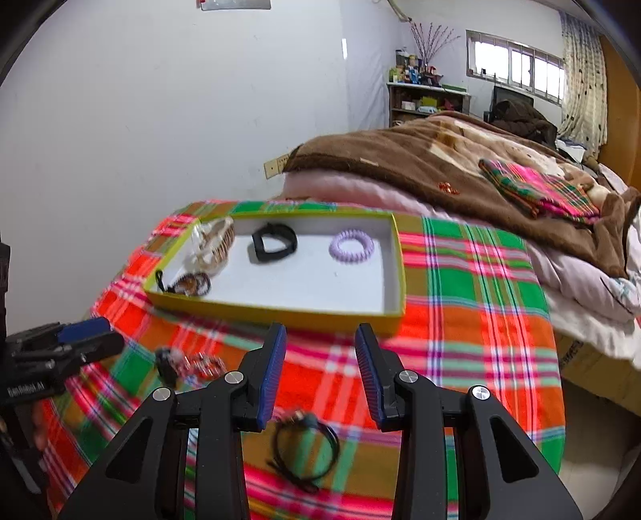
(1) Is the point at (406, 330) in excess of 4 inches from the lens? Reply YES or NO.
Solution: YES
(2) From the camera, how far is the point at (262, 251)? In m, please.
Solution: Looks like 0.285 meters.
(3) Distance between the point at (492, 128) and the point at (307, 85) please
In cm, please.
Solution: It's about 120.2 centimeters.
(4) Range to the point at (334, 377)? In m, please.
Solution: That's 0.185 meters.
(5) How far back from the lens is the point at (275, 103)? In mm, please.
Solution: 1041 millimeters or so.
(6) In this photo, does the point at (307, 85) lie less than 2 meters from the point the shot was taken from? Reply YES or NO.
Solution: YES
